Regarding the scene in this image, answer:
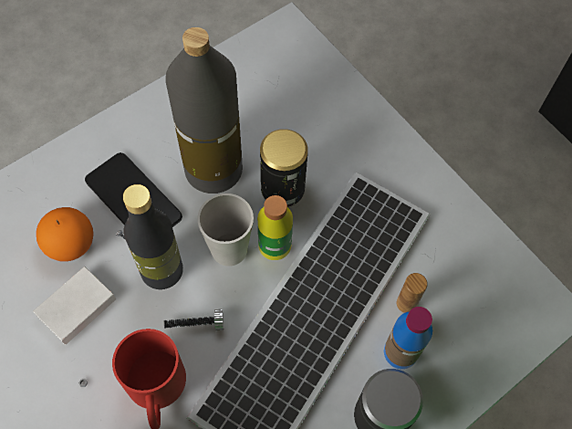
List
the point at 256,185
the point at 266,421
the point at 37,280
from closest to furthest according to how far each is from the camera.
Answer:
the point at 266,421, the point at 37,280, the point at 256,185

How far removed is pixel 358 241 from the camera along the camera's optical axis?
43.61 inches

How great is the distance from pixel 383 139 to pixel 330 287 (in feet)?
0.880

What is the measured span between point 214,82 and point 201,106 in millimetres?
35

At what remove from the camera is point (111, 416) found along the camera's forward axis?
101.3 cm

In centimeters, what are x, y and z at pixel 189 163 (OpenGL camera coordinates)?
(-13.6, 7.2, -109.3)

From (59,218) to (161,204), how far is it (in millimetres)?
148

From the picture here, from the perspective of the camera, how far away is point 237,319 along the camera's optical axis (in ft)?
3.516

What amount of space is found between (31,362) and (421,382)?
0.522 m

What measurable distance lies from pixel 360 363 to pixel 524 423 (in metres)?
1.025

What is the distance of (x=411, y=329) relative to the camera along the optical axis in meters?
0.923

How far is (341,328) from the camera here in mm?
1051

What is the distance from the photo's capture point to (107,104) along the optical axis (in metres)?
2.270

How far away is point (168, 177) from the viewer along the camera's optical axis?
116.6cm

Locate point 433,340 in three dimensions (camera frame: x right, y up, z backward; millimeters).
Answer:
(206, -175, -1063)

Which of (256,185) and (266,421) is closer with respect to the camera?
(266,421)

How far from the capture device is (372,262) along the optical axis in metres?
1.094

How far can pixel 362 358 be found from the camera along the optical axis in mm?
1051

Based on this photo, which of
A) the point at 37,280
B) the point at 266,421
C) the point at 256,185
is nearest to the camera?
the point at 266,421

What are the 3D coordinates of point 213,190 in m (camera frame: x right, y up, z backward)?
(-0.107, 0.036, -1.146)

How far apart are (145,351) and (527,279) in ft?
1.807
